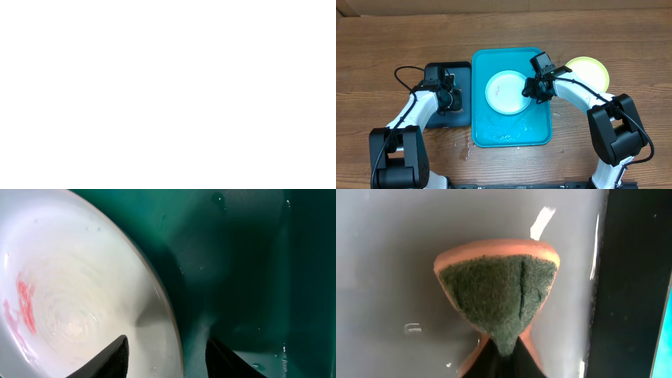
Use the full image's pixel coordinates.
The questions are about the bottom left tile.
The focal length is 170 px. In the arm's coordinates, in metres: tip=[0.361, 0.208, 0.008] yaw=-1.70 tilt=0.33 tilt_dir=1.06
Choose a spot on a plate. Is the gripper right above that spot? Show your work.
Plate: at (78, 283)
Where the gripper would land: (170, 336)
Error right in the image ~ -0.065 m
Error up in the image ~ 0.027 m
Image right, in the arm's axes = (cos(yaw), sin(yaw)) = (cos(-1.70), sin(-1.70)) = (-0.129, -0.992)
Image up, in the arm's axes = (-sin(yaw), cos(yaw)) = (0.992, -0.129)
Move = error right * image right + error up * image up = -0.065 * (-0.129, -0.992) + 0.027 * (0.992, -0.129) = (0.035, 0.061) m
Goal = tip + move = (0.361, 0.208) + (0.035, 0.061) = (0.396, 0.269) m
Length of the move = sqrt(0.035**2 + 0.061**2) = 0.070 m
Lined up (within 0.02 m)? 0.070 >= 0.02, so no
